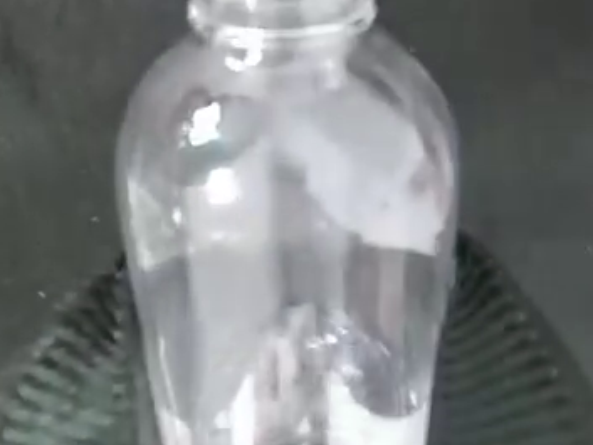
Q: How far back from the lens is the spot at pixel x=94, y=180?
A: 0.177 m
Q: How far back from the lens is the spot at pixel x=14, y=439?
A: 0.090 m
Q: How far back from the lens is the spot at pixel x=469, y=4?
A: 0.146 m
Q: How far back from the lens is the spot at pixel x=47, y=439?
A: 0.091 m
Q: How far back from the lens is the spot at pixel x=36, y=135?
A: 0.171 m
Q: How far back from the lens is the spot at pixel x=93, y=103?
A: 0.166 m
